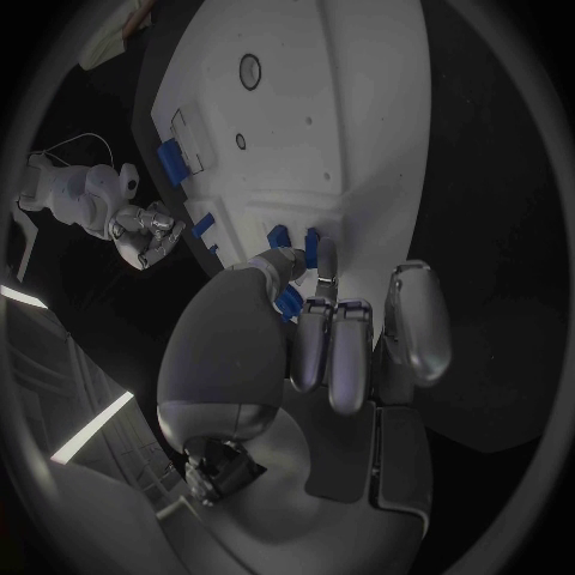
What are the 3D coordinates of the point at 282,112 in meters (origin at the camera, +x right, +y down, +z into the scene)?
(-0.005, -0.094, 0.084)

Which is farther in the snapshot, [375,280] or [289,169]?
[375,280]

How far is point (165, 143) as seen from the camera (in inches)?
6.55

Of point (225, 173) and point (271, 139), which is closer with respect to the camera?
point (271, 139)

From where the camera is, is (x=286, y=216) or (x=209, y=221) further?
(x=209, y=221)

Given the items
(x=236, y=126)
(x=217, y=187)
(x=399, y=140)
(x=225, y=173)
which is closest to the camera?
(x=399, y=140)

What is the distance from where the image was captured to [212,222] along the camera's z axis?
0.23 metres

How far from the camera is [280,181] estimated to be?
0.12 meters

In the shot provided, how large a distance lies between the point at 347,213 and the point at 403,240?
44 mm

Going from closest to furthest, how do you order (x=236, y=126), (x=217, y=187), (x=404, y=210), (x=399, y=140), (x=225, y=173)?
(x=399, y=140) < (x=404, y=210) < (x=236, y=126) < (x=225, y=173) < (x=217, y=187)

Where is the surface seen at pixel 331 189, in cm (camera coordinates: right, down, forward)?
(2.8, -5.5, 10.3)

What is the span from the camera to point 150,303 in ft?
1.84

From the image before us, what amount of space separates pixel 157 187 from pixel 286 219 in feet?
2.00

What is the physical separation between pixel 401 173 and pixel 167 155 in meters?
0.30

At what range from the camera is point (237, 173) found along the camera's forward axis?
146mm

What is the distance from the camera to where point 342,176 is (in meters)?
0.09

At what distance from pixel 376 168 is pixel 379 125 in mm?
22

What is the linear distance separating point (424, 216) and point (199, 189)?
30.6 cm

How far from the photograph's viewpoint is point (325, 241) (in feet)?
0.41

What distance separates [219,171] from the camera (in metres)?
0.17

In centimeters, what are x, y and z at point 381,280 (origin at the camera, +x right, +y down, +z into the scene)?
(8.2, -0.5, 13.2)

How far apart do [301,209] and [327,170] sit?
44 mm

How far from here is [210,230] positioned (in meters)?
0.28
